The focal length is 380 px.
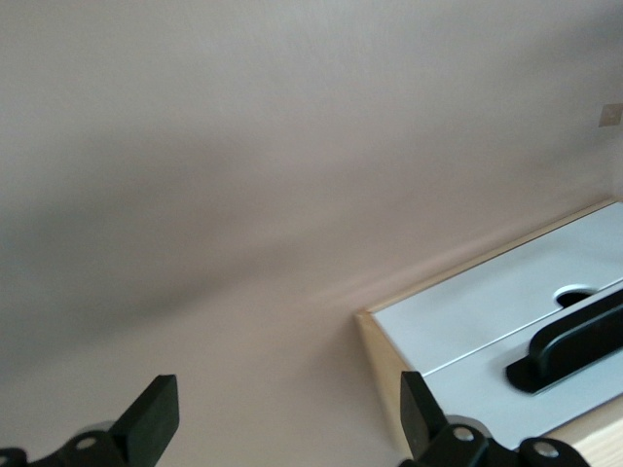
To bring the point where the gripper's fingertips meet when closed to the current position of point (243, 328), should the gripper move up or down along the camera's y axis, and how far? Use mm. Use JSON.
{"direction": "down", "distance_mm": 29}

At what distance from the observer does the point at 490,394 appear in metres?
0.275

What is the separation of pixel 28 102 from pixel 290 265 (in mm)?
240

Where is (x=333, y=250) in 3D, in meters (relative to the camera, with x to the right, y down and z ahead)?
(0.019, 0.013, 0.375)

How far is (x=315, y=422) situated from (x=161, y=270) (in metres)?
0.265

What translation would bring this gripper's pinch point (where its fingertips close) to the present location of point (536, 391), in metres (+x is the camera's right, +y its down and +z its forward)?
(0.167, 0.046, 0.099)

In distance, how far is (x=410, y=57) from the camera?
329mm

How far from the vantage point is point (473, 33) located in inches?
13.26

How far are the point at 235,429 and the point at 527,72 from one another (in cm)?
48.3

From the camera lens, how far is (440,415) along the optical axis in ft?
0.380

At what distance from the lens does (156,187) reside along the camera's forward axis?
1.014 ft

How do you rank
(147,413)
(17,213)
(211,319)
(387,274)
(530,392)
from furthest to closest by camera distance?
(387,274) > (211,319) > (17,213) > (530,392) > (147,413)

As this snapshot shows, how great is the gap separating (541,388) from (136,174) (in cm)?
34.3

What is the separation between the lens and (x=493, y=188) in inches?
15.85

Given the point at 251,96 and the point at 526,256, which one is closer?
the point at 251,96

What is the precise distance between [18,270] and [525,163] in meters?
0.489

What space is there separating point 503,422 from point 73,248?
0.351m

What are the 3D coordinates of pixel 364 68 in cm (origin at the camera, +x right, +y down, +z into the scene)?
(4.3, -14.5, 32.1)

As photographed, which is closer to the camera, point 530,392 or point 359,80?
point 530,392

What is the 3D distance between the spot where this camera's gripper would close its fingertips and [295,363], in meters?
0.259

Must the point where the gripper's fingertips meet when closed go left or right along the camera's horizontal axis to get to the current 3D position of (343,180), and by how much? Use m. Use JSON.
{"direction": "right", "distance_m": 0.037}

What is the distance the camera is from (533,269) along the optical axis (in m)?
0.385

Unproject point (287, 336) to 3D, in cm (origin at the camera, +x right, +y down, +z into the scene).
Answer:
(-2.8, 10.4, 39.7)

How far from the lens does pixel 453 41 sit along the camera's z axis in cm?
33.4

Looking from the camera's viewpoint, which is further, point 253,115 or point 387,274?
point 387,274

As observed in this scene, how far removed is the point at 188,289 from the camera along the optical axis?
13.69 inches

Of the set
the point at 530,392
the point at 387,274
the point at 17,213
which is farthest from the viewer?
the point at 387,274
